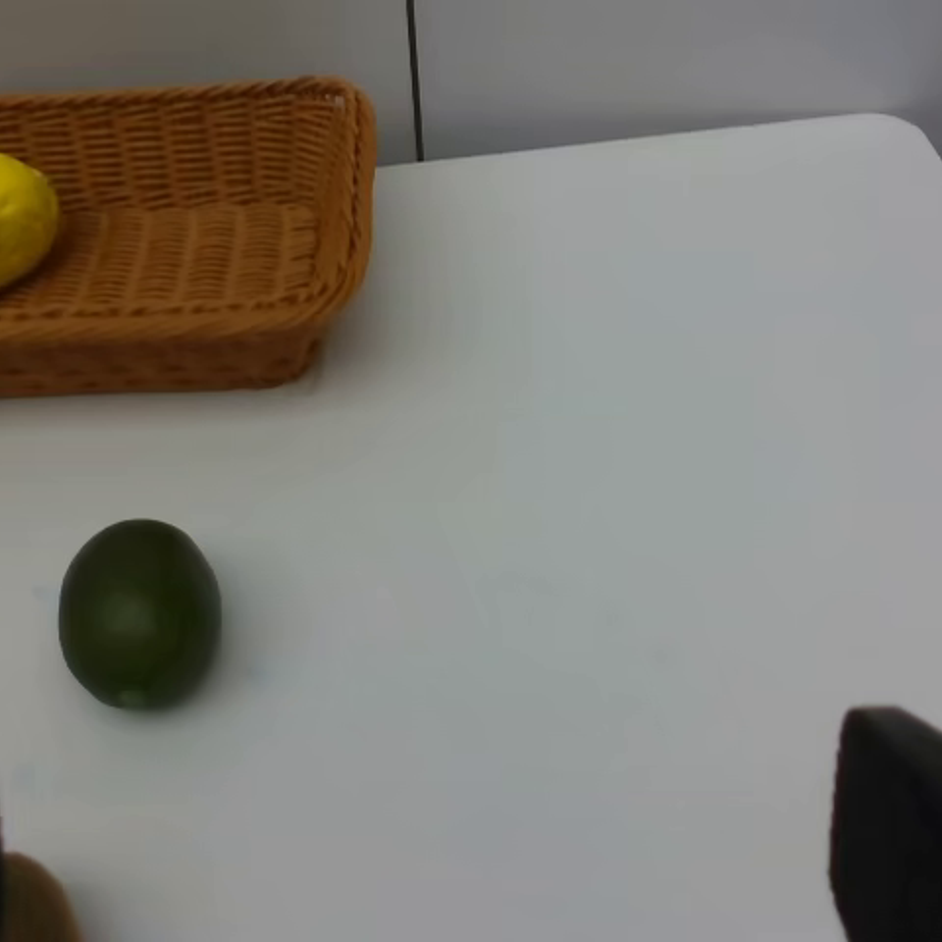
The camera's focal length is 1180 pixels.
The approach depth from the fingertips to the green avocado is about 26.3 centimeters.
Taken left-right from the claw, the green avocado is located 8.4 centimeters to the left.
